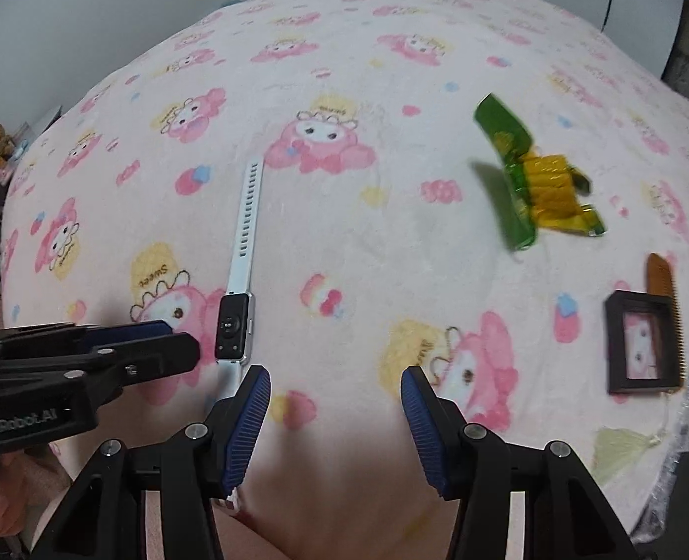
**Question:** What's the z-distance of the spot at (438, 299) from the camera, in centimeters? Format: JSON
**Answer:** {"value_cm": 17.0}

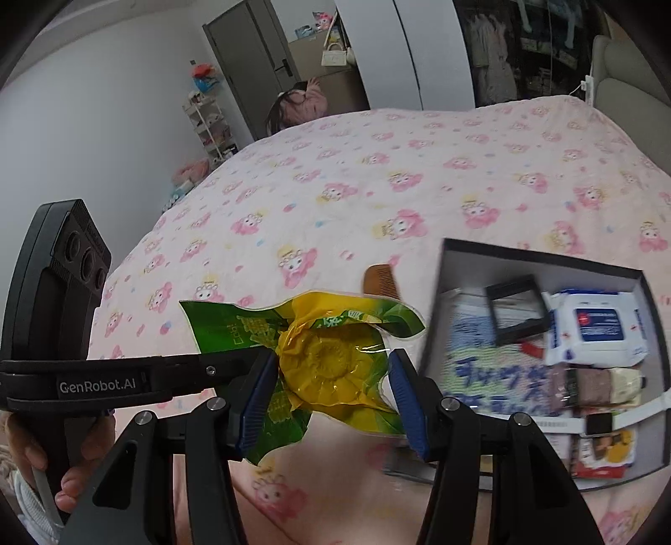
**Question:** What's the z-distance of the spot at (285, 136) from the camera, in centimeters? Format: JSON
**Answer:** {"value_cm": 111.1}

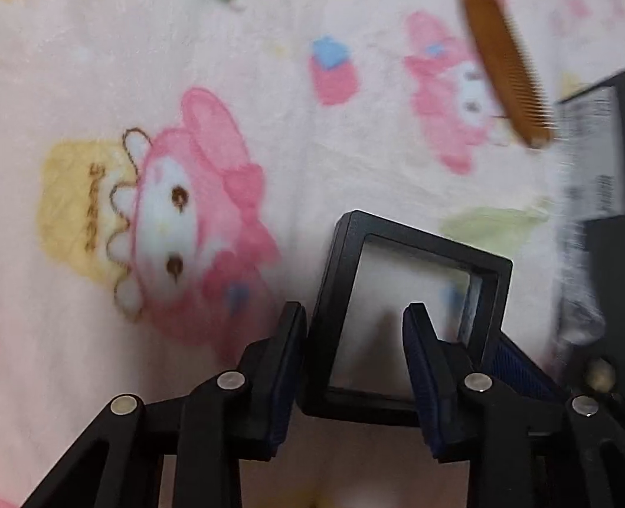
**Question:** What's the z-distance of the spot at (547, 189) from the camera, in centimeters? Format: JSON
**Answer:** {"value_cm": 18.1}

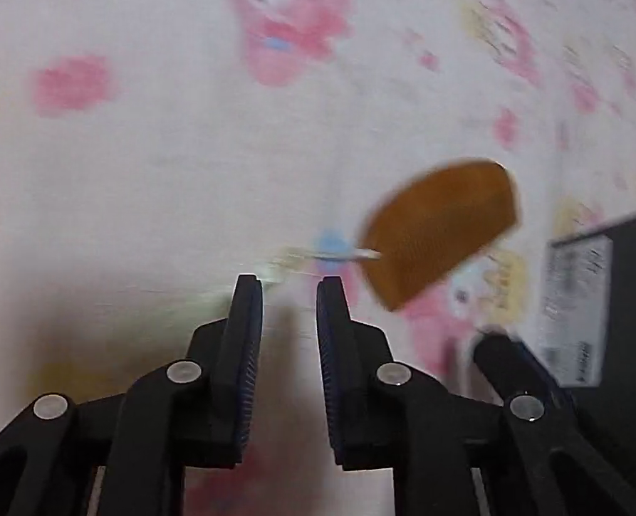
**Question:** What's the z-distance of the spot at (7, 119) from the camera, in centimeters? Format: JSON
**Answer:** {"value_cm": 11.2}

